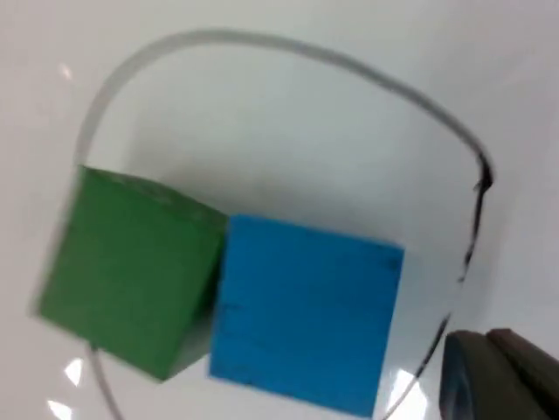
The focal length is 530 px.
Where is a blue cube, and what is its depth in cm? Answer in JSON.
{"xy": [306, 310], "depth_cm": 15.1}
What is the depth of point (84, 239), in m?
0.16
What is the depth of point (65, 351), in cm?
21.8
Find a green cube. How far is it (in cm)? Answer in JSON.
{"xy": [132, 272], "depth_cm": 16.1}
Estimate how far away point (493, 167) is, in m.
0.19
